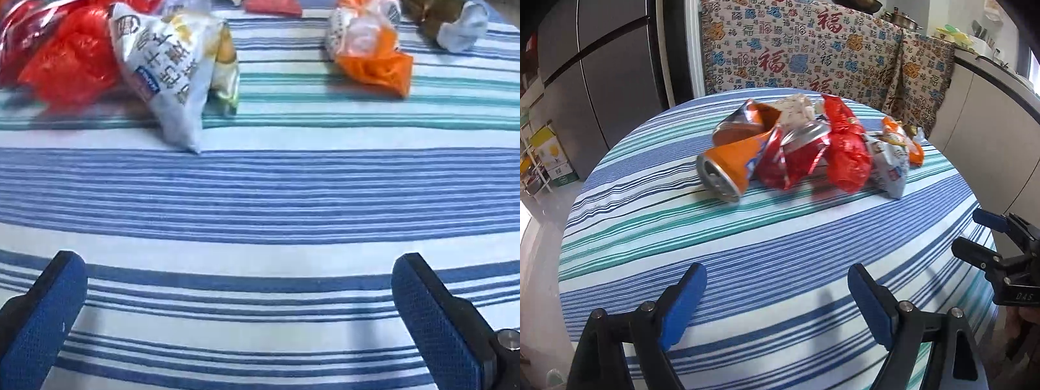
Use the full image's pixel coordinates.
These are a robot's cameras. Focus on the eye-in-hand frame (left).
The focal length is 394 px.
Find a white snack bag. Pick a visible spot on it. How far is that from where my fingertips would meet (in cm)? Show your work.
Where the fingertips would meet: pixel (239, 255), depth ≈ 12.9 cm
White snack bag: pixel (177, 70), depth ≈ 17.1 cm
Forward = object depth − fingertip depth = 17.1 − 12.9 = 4.2 cm
Right of the fingertips ≈ -2.7 cm
Down from the fingertips ≈ -7.1 cm
Total distance = √(forward² + right² + down²) = √(4.2² + (-2.7)² + (-7.1)²) = 8.7 cm
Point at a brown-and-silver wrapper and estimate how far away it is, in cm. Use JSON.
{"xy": [448, 15], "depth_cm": 23.3}
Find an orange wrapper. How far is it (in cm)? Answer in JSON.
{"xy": [368, 38], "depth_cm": 20.2}
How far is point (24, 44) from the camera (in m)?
0.206
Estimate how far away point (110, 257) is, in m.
0.155
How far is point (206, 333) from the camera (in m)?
0.132
